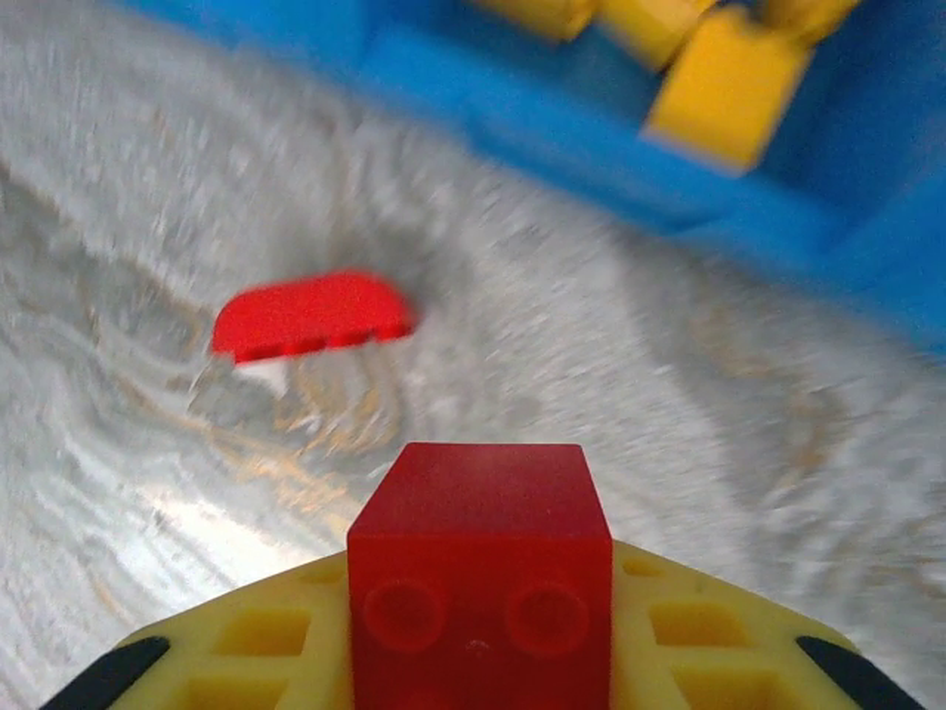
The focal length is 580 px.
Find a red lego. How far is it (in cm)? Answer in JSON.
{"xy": [481, 546], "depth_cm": 6.5}
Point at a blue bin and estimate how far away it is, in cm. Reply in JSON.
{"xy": [559, 119], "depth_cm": 14.7}
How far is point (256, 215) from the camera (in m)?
0.210
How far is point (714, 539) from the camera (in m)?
0.206
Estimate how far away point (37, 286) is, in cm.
21.7
